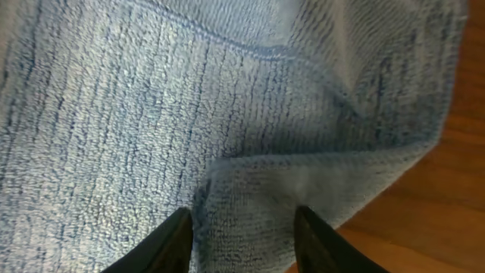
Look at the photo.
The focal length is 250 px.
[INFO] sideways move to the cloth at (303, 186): right: 26 mm
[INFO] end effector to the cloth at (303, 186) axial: 11 mm
